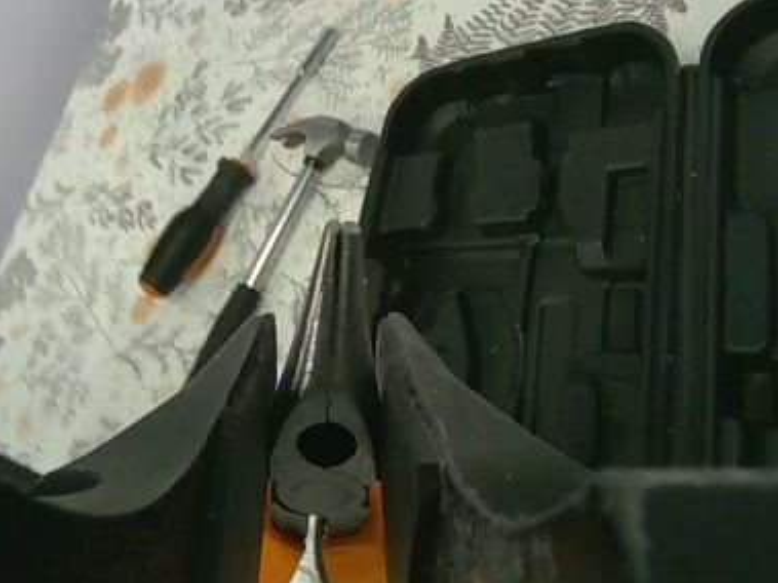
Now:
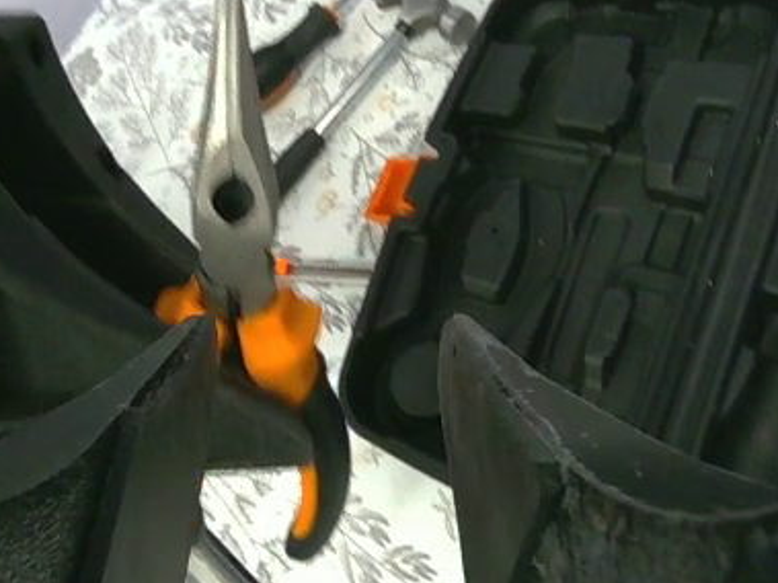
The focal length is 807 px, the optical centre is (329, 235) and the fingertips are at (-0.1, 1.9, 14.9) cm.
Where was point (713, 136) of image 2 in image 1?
[634, 200]
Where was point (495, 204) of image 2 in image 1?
[436, 320]
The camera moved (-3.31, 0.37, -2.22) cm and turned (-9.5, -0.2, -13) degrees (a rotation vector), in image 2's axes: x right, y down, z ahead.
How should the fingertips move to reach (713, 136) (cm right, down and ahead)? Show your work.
Match in image 1: (634, 200)
Lens distortion: small
Without the rotation = (634, 200) rotated by (9.5, 0.2, 13) degrees = (657, 137)
Disparity in x = 657 - 713 = -56 px
Pixels from centre = 657 - 329 = 328 px
Depth = (focal length × move right - pixels from centre × move ahead) / disparity = (807 × (-3.31) - 328 × (-2.22)) / (-56) = (-2671.17 - (-728.16)) / (-56) = -1943.01 / (-56) = 34.7 cm
Right of the camera = (x - centre x) × depth / focal length = (713 - 329) × 34.7 / 807 = 16.5 cm
Down from the camera = (y - centre y) × depth / focal length = (136 - 235) × 34.7 / 807 = -4.3 cm
Offset = (right, down, depth) - fingertips = (16.5, -4.3, 34.7) - (-0.1, 1.9, 14.9) = (16.6, -6.2, 19.8) cm
Between the fingers? no
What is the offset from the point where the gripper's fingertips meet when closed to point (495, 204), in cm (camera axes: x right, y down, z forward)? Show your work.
Match in image 1: (436, 320)
Lens distortion: small
Without the rotation = (436, 320) rotated by (9.5, 0.2, 13) degrees = (432, 209)
Disparity in x = 432 - 495 = -63 px
Pixels from centre = 432 - 329 = 103 px
Depth = (focal length × move right - pixels from centre × move ahead) / disparity = (807 × (-3.31) - 103 × (-2.22)) / (-63) = (-2671.17 - (-228.66)) / (-63) = -2442.51 / (-63) = 38.8 cm
Right of the camera = (x - centre x) × depth / focal length = (495 - 329) × 38.8 / 807 = 8.0 cm
Down from the camera = (y - centre y) × depth / focal length = (204 - 235) × 38.8 / 807 = -1.5 cm
Offset = (right, down, depth) - fingertips = (8.0, -1.5, 38.8) - (-0.1, 1.9, 14.9) = (8.1, -3.4, 23.9) cm
Between the fingers? no
